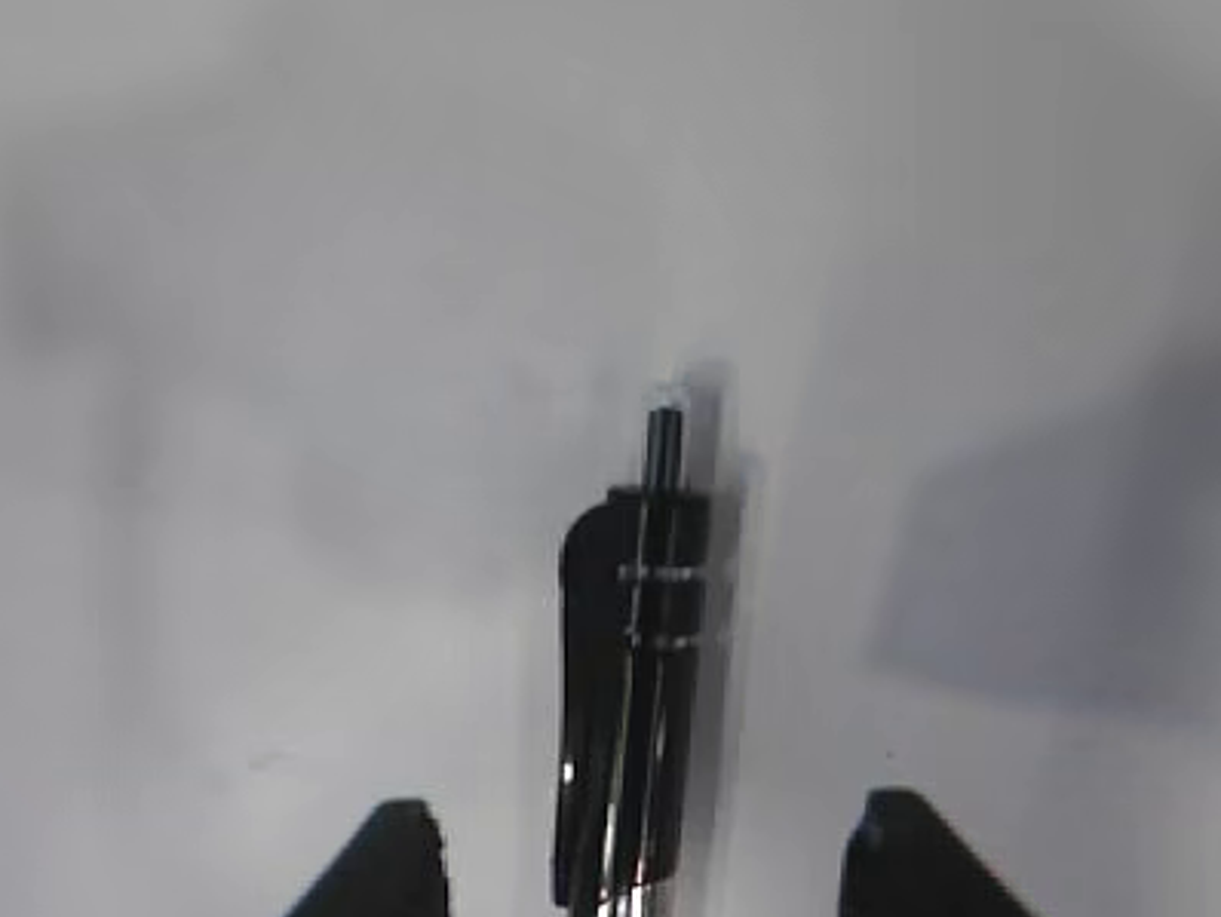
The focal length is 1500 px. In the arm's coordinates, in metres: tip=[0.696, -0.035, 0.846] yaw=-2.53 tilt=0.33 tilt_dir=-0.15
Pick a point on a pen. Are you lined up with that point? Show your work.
Pen: at (630, 559)
Where the gripper would land: (729, 663)
Error right in the picture ≈ -0.009 m
Error up in the picture ≈ 0.014 m
Picture right, in the arm's axes = (cos(yaw), sin(yaw)) = (cos(-2.53), sin(-2.53)) = (-0.819, -0.574)
Picture up, in the arm's axes = (-sin(yaw), cos(yaw)) = (0.574, -0.819)
Move = error right × picture right + error up × picture up = -0.009 × (-0.819, -0.574) + 0.014 × (0.574, -0.819) = (0.015, -0.006) m
Goal = tip + move = (0.696, -0.035) + (0.015, -0.006) = (0.711, -0.041) m
Length of the move = √(0.015² + (-0.006)²) = 0.016 m
Lined up (within 0.02 m)? 0.016 < 0.02, so yes
